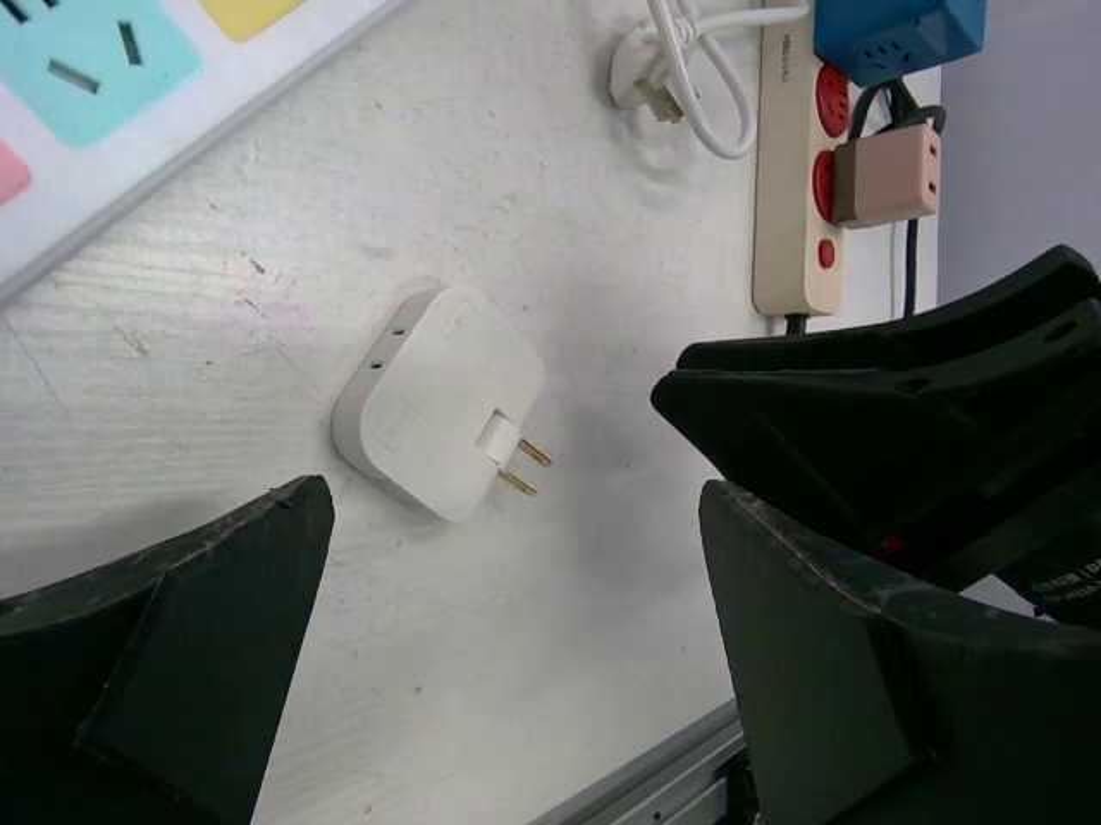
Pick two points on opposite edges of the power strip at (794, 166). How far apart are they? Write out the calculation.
Physical size ≈ 3.6 cm
Endpoints: (759, 165), (831, 168)
Size in pixels = √((831 - 759)² + (168 - 165)²) = 72 px
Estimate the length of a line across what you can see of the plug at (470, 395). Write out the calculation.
Physical size ≈ 6.7 cm
Endpoints: (402, 499), (515, 329)
Size in pixels = √((515 - 402)² + (499 - 329)²) = 204 px
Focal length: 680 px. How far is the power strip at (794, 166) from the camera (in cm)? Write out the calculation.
Distance from the camera = focal length × physical size / size in pixels = 680 × 3.6 / 72 = 34.0 cm
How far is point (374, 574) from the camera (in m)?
0.208
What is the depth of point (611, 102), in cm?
27.5
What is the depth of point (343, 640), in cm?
20.1
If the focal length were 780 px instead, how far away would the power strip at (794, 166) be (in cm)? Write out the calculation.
Distance from the camera = focal length × physical size / size in pixels = 780 × 3.6 / 72 = 39.0 cm
